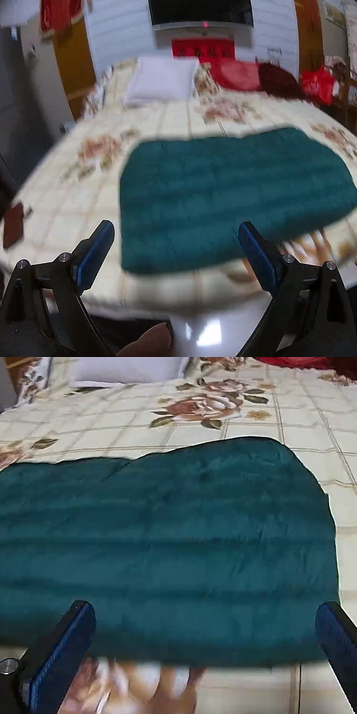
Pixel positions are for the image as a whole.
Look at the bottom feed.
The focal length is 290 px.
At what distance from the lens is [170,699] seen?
0.736ft

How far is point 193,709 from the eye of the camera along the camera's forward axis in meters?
0.22

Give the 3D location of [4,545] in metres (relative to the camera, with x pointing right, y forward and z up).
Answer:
(-0.217, 0.320, -0.014)

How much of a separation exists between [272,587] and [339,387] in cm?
74.2

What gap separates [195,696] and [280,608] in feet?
0.34

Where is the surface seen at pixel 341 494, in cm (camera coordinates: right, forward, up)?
(22.8, 36.6, 5.6)

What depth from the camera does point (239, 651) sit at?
0.23m

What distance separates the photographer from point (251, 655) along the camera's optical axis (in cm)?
22.5

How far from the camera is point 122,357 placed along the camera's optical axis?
2.759ft

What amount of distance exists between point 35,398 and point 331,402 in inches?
40.02

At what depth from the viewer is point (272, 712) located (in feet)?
0.67

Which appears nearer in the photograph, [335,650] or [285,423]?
[335,650]

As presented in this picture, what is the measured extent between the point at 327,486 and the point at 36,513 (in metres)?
0.40

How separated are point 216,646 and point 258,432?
43.1cm

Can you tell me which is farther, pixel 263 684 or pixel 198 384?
pixel 198 384

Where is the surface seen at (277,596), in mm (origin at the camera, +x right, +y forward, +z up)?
(84, 239, -53)

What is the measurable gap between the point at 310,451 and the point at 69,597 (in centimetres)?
42.9

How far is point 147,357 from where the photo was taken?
834mm

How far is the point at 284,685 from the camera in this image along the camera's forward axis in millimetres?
219

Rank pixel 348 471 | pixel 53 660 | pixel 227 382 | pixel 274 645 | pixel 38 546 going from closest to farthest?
pixel 53 660
pixel 274 645
pixel 38 546
pixel 348 471
pixel 227 382

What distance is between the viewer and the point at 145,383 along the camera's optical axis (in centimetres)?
84.7

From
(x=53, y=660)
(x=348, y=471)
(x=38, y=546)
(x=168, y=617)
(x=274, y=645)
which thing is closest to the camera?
(x=53, y=660)

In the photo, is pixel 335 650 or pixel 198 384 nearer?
pixel 335 650
